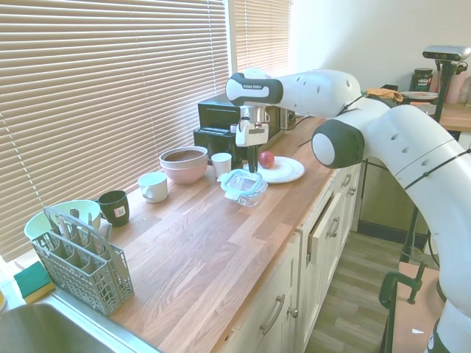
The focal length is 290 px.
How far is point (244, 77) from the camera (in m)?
0.839
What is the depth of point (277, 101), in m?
0.721
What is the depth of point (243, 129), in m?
0.930
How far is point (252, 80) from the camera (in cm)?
78.5
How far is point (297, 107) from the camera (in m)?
0.708
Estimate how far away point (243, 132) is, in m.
0.930
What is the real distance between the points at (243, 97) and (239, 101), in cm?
2.7
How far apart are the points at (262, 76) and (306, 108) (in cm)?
24.9
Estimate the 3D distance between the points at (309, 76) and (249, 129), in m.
0.323
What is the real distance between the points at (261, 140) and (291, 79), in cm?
36.1
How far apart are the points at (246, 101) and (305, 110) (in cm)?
18.7
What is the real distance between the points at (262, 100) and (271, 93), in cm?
4.1
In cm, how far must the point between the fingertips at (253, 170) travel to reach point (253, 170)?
1.0
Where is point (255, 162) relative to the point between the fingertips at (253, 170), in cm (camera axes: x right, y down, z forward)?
0.7, -2.9, -1.4
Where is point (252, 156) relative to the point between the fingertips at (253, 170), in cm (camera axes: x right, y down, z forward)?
-0.4, -5.1, -2.9
